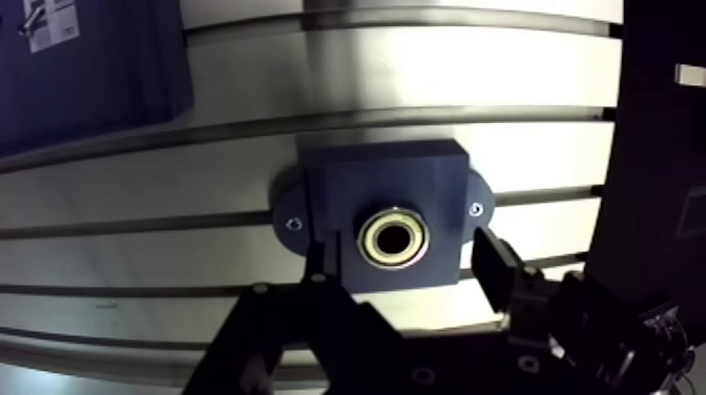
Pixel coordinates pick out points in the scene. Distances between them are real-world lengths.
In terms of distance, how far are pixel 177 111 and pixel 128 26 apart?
0.176 feet

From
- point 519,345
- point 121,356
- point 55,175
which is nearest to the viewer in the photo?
point 519,345

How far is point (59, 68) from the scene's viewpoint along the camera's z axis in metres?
0.167

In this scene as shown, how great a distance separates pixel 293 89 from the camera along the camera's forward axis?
18.6 centimetres

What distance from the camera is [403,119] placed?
7.82 inches

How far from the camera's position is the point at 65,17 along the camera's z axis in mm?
155

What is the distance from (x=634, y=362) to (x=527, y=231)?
147 millimetres

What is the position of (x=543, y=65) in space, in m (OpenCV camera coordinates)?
(0.107, -0.071, 0.182)

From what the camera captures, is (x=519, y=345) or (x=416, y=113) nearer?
(x=519, y=345)

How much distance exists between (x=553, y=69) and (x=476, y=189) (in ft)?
0.256

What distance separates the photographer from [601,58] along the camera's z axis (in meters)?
0.179

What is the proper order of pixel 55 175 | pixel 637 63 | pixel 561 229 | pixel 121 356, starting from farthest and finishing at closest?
pixel 121 356
pixel 561 229
pixel 55 175
pixel 637 63

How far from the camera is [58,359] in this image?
269 mm

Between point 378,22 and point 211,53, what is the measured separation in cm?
8.1

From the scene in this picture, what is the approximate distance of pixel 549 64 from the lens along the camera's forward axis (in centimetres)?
18.2

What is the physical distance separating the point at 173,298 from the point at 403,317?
150mm

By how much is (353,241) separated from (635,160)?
160.3 cm

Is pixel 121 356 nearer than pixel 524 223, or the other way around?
pixel 524 223

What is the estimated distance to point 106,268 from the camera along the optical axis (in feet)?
0.757

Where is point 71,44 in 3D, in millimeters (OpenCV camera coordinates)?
(-136, -80, 162)

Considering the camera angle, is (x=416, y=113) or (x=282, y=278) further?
(x=282, y=278)

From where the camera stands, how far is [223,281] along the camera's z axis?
0.772 feet

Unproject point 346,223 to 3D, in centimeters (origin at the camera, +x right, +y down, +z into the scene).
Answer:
(0.4, 1.0, 18.8)
